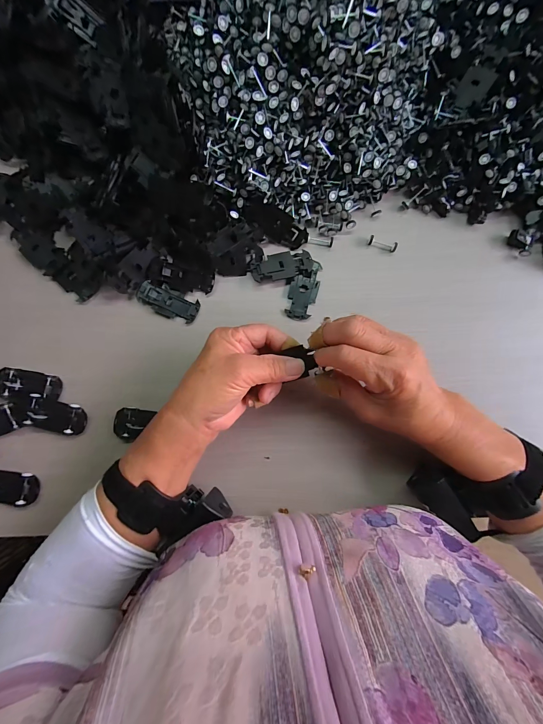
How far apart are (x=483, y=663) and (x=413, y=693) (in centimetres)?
4.1

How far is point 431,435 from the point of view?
0.766ft

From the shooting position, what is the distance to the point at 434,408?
23.0cm

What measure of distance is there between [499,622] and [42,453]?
1.242 feet

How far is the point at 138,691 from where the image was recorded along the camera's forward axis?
150 millimetres

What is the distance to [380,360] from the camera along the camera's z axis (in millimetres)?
213

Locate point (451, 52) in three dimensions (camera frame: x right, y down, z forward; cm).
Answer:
(18.7, -32.2, 30.9)

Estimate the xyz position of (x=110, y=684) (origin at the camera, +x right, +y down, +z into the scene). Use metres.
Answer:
(-0.081, 0.161, 0.151)

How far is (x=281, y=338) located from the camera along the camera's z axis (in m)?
0.262

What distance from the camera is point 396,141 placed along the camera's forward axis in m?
0.310

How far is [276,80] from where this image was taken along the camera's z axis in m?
0.261

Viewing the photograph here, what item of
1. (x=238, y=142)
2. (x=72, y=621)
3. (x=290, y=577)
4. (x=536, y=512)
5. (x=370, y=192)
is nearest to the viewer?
(x=290, y=577)

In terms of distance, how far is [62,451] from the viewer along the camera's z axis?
0.976 feet

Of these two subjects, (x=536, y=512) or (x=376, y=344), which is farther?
(x=536, y=512)

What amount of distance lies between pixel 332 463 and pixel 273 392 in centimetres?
11.0

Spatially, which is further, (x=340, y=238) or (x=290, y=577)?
(x=340, y=238)

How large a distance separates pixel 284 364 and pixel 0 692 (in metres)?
0.262

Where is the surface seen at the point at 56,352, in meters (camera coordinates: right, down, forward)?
(-0.219, -0.010, 0.305)

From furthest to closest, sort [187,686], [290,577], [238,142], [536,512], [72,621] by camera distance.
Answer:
[238,142] > [536,512] > [72,621] > [290,577] > [187,686]

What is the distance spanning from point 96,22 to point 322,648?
0.545 m

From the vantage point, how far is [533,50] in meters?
0.297

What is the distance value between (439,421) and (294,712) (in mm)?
188
